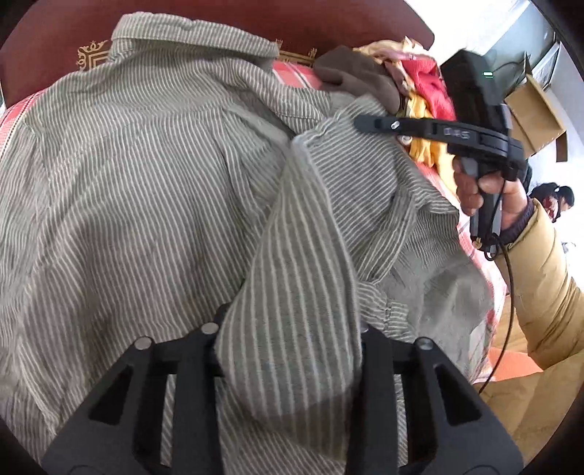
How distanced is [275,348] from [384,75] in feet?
1.24

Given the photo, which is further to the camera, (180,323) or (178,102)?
(178,102)

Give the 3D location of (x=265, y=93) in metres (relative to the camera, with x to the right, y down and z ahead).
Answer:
(-0.020, -0.135, 0.181)

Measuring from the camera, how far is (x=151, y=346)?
0.07 m

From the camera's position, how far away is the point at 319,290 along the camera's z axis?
7.9 centimetres

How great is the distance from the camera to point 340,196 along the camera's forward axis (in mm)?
164

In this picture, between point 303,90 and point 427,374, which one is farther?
point 303,90

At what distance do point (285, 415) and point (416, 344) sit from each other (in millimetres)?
57

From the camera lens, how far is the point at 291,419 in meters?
0.06

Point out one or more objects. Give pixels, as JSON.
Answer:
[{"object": "tan padded sleeve", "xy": [548, 285]}, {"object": "striped shirt", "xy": [146, 183]}]

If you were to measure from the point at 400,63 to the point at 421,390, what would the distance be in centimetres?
42.1

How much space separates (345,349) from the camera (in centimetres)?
6.8

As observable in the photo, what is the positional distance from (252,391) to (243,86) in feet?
0.78

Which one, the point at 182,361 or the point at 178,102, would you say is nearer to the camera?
the point at 182,361

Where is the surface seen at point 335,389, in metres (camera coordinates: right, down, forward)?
(0.017, 0.052, 0.062)

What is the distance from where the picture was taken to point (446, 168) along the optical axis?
14.25 inches

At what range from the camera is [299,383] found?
0.06m
